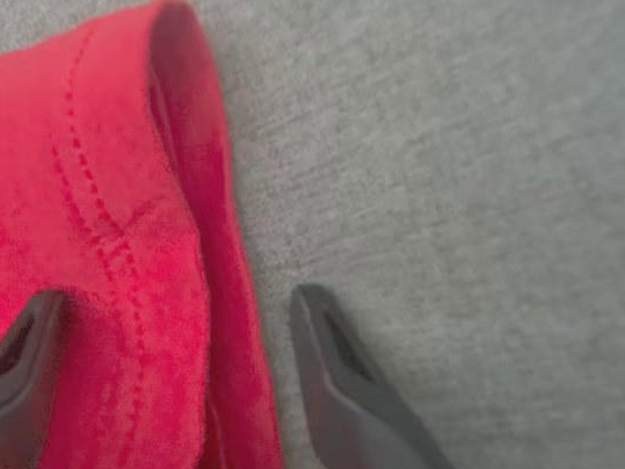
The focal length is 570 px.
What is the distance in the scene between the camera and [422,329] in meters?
0.081

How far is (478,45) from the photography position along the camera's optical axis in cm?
8.0

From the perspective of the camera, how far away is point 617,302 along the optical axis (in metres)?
0.075

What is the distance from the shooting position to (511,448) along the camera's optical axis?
0.257ft

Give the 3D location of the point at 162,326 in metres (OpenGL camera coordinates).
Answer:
(-0.022, -0.014, -0.082)

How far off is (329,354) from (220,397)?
0.018 m

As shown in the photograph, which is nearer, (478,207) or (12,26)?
(478,207)

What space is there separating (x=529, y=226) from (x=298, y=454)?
44 mm

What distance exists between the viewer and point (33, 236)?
8.4 centimetres

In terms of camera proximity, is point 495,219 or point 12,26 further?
point 12,26

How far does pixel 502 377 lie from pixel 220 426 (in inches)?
1.49

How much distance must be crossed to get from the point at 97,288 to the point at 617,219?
68 millimetres

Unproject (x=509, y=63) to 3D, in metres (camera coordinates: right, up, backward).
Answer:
(0.024, 0.022, -0.078)

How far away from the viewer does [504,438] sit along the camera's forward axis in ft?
0.258

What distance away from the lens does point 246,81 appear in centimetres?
8.8

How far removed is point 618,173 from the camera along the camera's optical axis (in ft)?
0.247

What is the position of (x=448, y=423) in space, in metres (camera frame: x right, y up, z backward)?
(0.017, -0.024, -0.081)

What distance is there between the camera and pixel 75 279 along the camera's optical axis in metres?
0.085
